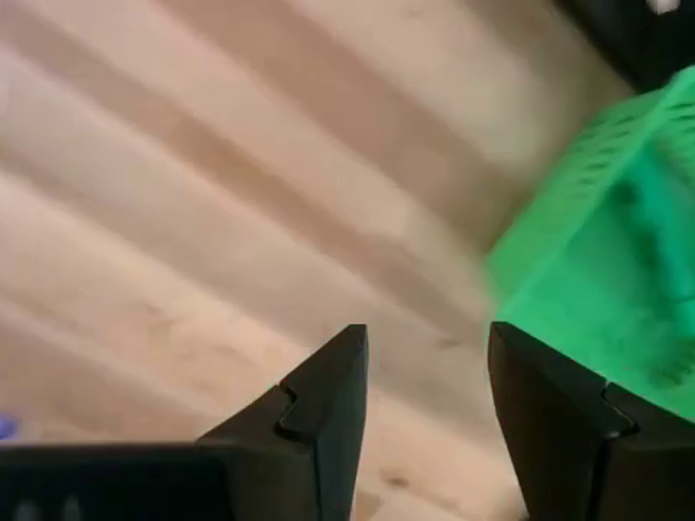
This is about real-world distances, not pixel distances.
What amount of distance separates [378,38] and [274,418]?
0.170 metres

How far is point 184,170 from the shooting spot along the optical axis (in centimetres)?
20.1

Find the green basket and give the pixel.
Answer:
(552, 277)

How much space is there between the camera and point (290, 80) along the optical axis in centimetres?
19.3

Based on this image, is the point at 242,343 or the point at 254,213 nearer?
the point at 254,213

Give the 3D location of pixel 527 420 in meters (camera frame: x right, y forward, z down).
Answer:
(0.031, 0.079, 0.028)

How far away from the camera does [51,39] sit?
0.180 m

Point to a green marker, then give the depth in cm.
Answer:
(666, 249), 21.2 cm

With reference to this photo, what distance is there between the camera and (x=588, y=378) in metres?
0.073

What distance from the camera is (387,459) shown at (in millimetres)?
269

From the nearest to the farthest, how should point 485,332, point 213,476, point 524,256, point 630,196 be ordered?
point 213,476 < point 524,256 < point 630,196 < point 485,332

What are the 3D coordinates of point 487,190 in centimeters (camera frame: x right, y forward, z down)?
(6.6, 21.8, -3.3)

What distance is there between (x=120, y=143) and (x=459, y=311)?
172mm

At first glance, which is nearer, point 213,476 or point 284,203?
point 213,476

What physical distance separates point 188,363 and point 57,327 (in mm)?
58

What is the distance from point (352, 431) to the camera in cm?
8.4

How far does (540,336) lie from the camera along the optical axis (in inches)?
9.23

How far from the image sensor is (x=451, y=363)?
0.821ft

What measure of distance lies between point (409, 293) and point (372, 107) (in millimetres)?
90
